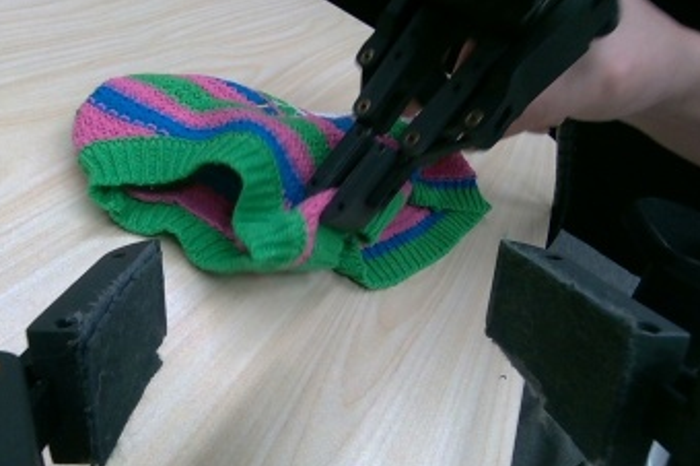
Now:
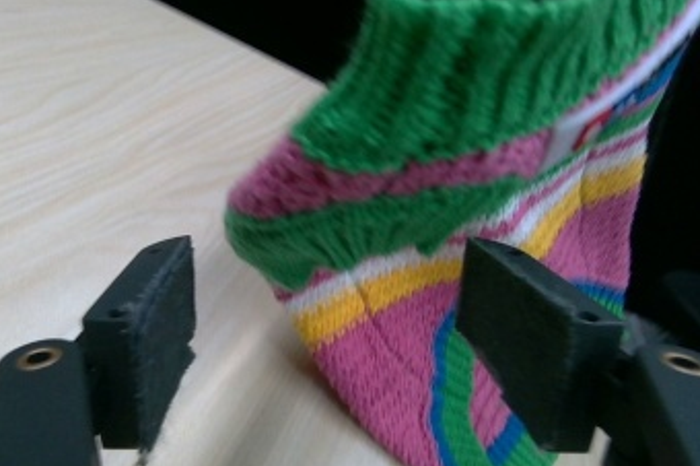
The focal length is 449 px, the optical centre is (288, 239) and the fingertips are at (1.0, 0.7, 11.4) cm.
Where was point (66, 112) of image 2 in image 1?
[101, 2]
